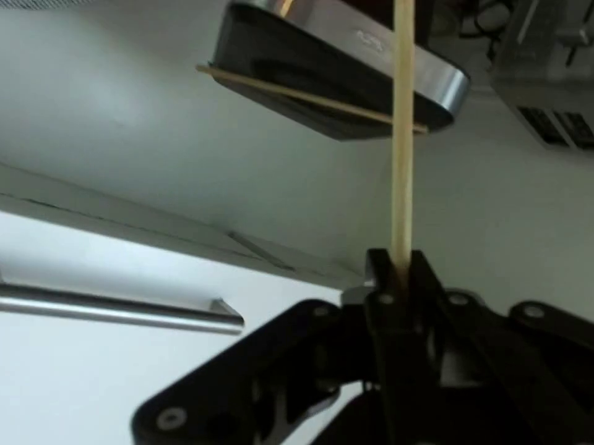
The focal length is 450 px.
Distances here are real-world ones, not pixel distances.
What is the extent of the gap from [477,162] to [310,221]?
0.334m

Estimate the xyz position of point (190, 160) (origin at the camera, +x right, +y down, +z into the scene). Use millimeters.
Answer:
(-164, -96, 709)

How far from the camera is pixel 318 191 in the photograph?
2.908 ft

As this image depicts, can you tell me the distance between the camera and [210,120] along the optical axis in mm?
708

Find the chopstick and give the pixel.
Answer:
[403,136]

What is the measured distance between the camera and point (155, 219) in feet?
1.932

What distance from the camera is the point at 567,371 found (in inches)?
4.24

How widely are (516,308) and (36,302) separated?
0.811 feet

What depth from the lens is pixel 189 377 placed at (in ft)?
0.313

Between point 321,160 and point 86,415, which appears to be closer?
point 86,415

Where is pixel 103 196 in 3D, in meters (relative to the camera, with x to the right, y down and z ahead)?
(-0.252, -0.034, 0.601)

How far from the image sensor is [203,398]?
0.293 ft

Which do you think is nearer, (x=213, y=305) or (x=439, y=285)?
(x=439, y=285)

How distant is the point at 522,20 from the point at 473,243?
39.1 cm

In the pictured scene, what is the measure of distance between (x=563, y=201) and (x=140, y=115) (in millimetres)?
664

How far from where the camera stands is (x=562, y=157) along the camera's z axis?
738 mm

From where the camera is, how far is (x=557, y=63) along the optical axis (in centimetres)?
48.8

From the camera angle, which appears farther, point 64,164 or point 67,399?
point 64,164
